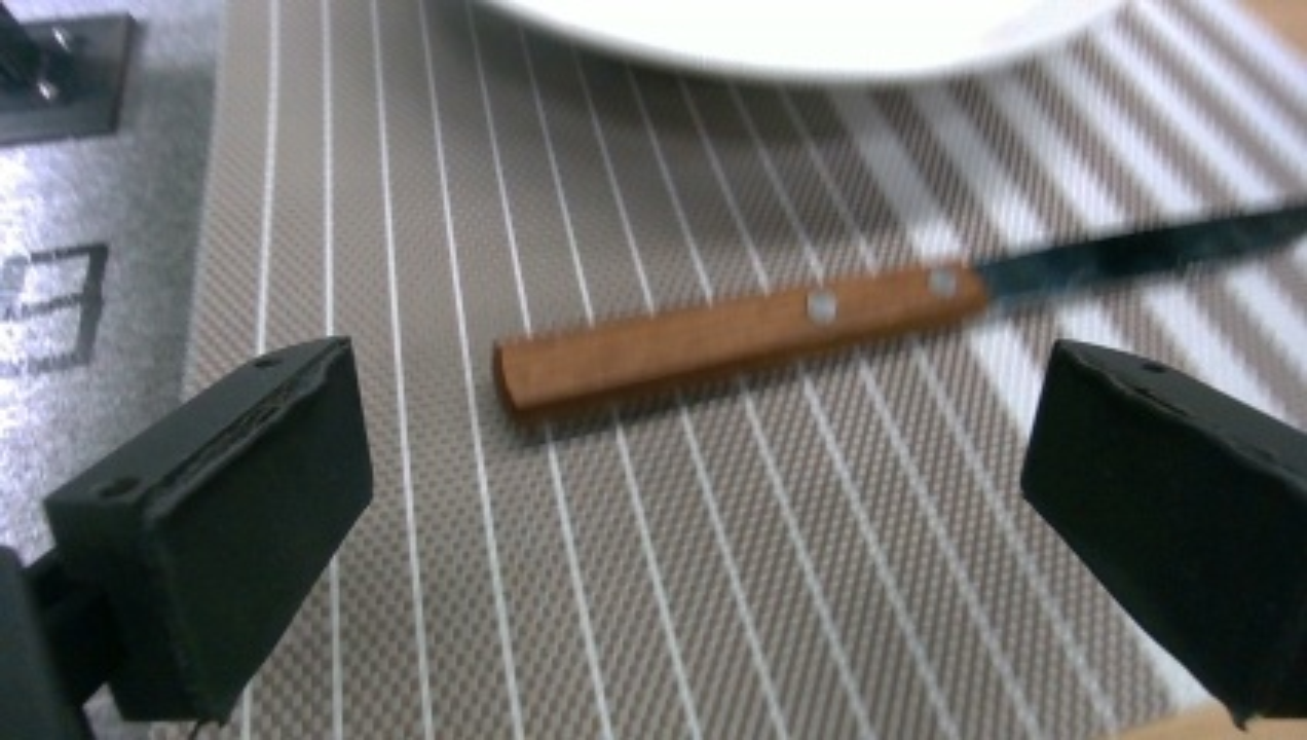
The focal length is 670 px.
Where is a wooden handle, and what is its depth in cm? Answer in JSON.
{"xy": [614, 362], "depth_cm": 11.9}
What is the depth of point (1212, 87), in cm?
19.0
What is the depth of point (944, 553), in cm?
11.6
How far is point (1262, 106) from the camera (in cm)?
18.6
